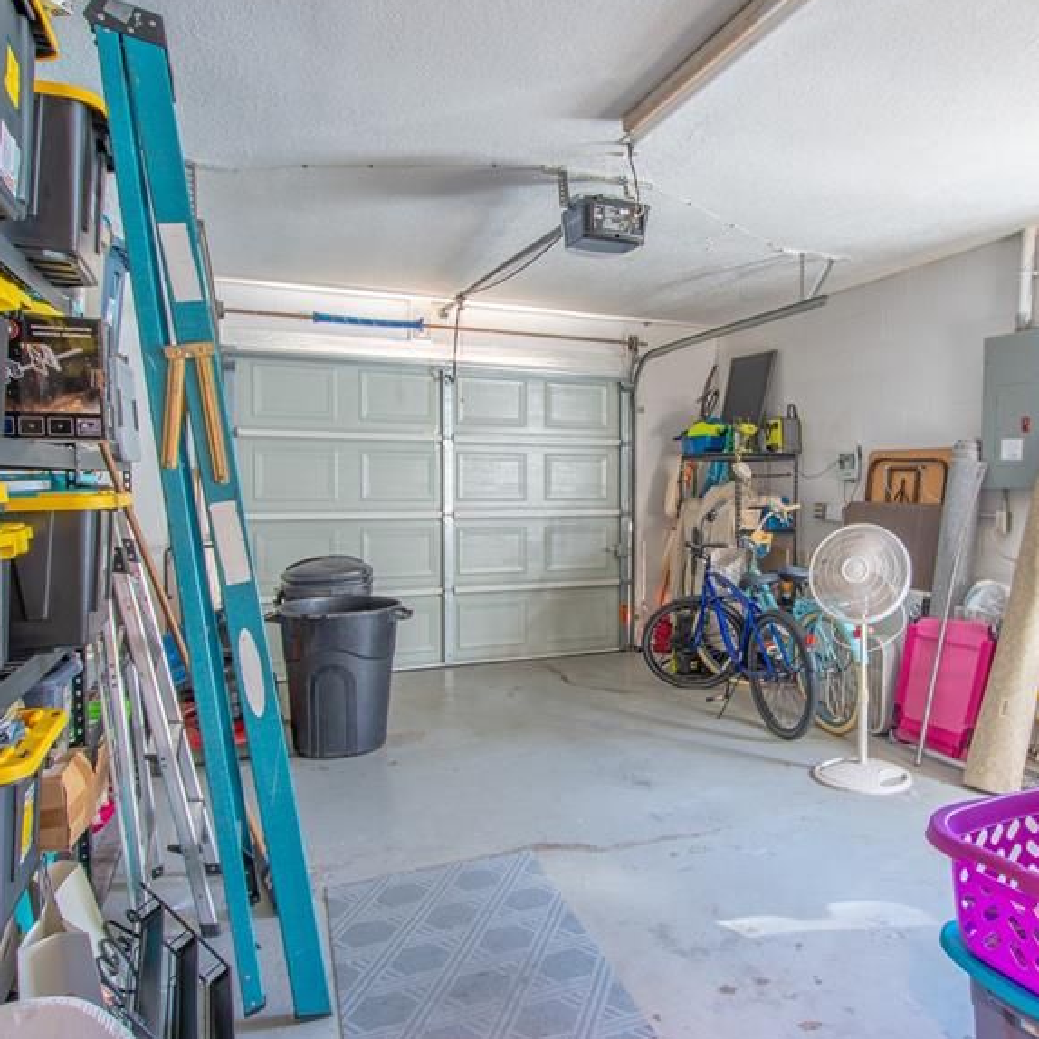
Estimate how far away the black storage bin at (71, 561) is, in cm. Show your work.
Opposite edges: (64, 490), (64, 649)
Real size: about 32.4 cm
Apparent size = 649 - 490 = 159 px
Focal length: about 810 px
Distance = focal length * real size / apparent size = 810 * 32.4 / 159 = 165.1 cm
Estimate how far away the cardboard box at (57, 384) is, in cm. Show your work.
Opposite edges: (57, 315), (57, 439)
Real size: about 26.4 cm
Apparent size = 439 - 315 = 124 px
Distance = focal length * real size / apparent size = 810 * 26.4 / 124 = 172.5 cm
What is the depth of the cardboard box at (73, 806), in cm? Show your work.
Opposite edges: (71, 747), (65, 853)
Real size: about 22.6 cm
Apparent size = sqrt((71 - 65)^2 + (853 - 747)^2) = 106 px
Distance = focal length * real size / apparent size = 810 * 22.6 / 106 = 172.7 cm
